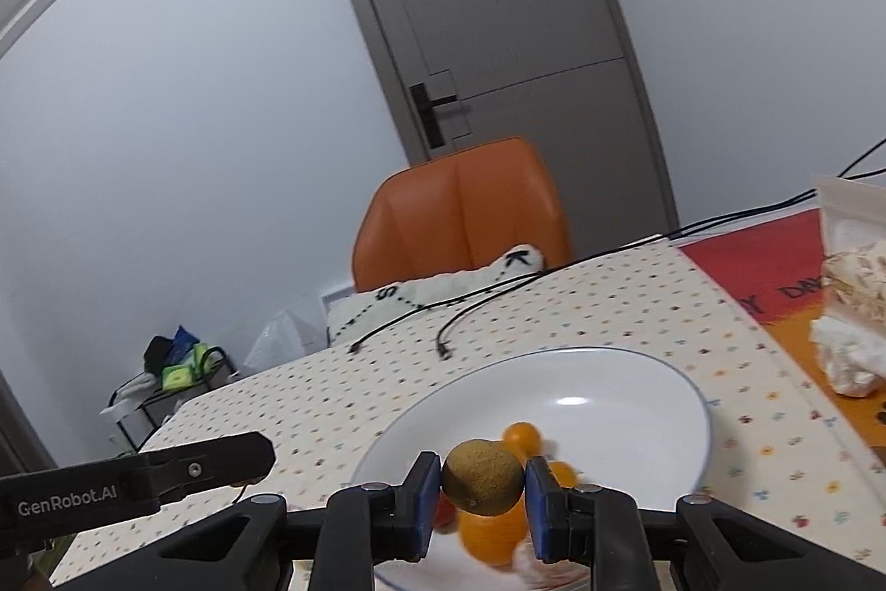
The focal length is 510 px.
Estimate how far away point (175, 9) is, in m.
1.32
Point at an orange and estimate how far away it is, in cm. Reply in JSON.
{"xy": [492, 540], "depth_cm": 22.3}
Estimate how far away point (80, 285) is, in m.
1.73
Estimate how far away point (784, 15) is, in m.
0.69
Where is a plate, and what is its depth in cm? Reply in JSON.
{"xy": [620, 415], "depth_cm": 29.7}
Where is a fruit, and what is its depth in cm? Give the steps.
Position in the image: (480, 476)
Edges: (475, 513), (490, 441)
Apparent span = sqrt((490 - 475)**2 + (513 - 441)**2) = 74 px
Physical span ~ 2.1 cm
Depth = focal length * physical span / apparent span = 510 * 2.1 / 74 = 14.5 cm
